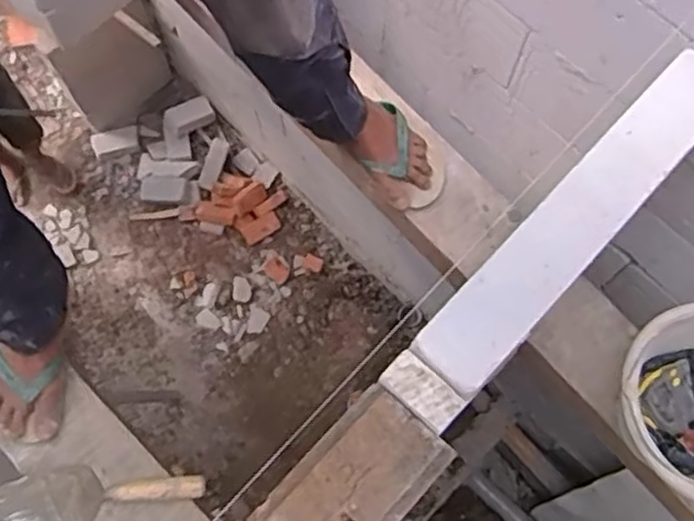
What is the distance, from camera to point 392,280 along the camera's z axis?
2.78 meters

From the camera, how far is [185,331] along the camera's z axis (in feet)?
9.32

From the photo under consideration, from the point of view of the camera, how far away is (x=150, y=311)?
286.0cm

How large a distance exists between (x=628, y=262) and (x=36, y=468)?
1173 millimetres

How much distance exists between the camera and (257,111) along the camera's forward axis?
8.969 feet

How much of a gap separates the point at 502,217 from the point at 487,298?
0.32m

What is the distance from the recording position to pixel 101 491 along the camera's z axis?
1.01 m

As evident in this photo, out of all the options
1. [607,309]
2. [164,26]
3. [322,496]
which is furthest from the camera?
[164,26]

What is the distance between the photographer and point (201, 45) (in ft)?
9.04

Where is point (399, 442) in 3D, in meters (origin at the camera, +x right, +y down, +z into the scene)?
(0.061, 0.214, 0.849)

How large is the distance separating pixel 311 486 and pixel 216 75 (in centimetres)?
227.2

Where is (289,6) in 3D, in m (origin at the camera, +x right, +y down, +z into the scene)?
(-0.056, -0.248, 0.716)

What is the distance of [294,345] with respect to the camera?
2873 mm

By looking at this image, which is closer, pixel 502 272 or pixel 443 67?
pixel 502 272

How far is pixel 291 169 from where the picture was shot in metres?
2.83

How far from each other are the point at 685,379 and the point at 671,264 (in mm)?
459

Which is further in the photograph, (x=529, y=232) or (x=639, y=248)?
(x=639, y=248)

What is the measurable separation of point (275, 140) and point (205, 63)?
1.354 ft

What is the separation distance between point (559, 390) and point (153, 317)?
1.57m

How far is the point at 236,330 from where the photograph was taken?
287.7 centimetres

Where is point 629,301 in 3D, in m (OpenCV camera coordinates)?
(0.597, 0.087, 1.518)

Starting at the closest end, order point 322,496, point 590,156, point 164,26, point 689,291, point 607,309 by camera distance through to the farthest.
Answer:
point 322,496
point 590,156
point 607,309
point 689,291
point 164,26

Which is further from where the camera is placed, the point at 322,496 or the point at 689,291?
the point at 689,291
